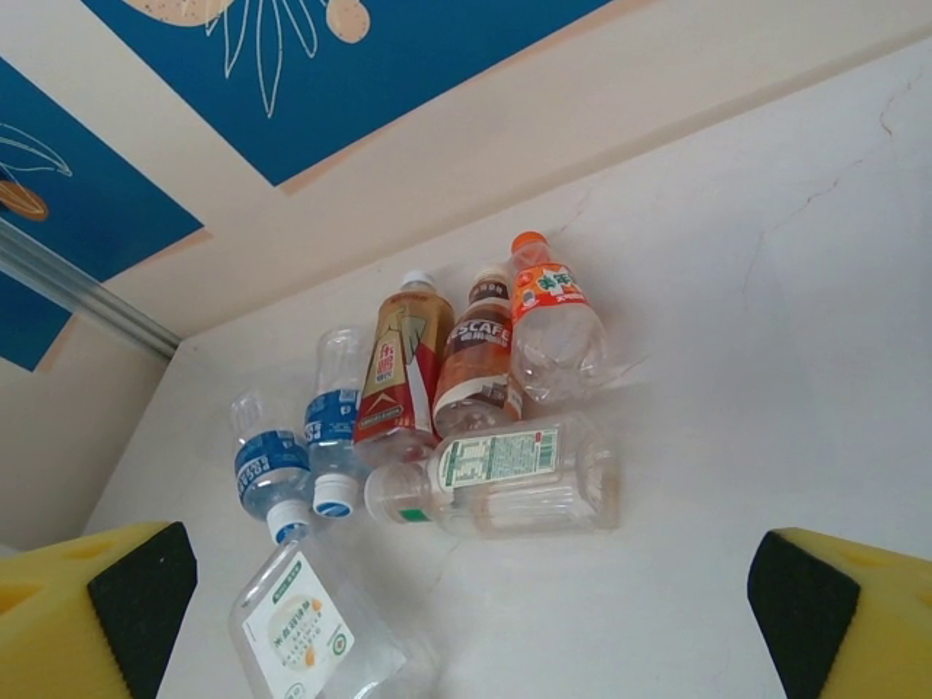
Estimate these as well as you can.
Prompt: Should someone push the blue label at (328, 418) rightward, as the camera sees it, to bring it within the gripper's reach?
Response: yes

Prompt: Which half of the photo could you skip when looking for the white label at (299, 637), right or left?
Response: right

